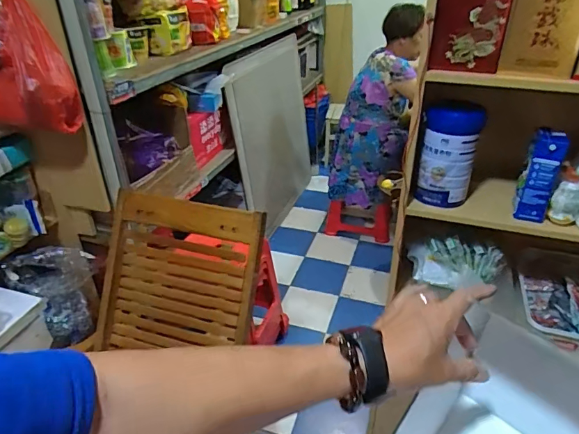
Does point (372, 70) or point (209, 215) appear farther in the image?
point (372, 70)

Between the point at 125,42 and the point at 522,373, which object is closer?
the point at 522,373

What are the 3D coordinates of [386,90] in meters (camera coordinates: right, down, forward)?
(0.447, -0.580, 1.969)

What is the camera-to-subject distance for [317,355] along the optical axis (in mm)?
368

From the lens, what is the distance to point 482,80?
851 millimetres

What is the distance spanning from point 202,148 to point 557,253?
1.344 metres

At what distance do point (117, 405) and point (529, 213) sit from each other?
923 mm

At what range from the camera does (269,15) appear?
2.276 meters

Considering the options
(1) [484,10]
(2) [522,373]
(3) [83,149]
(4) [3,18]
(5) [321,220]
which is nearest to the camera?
(2) [522,373]

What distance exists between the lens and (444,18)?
0.828 metres

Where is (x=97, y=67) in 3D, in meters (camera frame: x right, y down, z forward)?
(-0.489, -0.382, 1.111)

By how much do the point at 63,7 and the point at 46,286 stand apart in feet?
2.521

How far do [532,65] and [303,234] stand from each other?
1738 millimetres

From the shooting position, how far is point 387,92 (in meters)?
1.970

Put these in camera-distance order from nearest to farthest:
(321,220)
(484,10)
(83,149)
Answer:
(484,10) → (83,149) → (321,220)

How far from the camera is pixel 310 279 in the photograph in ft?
7.010

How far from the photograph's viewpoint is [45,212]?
54.61 inches

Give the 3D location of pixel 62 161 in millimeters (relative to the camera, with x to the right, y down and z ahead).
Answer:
(-652, -161, 1261)

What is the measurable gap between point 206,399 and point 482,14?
0.802 metres

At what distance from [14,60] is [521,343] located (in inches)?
46.29

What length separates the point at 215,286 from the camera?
1.147 m

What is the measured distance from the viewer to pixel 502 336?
1.464ft

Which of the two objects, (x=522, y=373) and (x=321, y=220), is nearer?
(x=522, y=373)
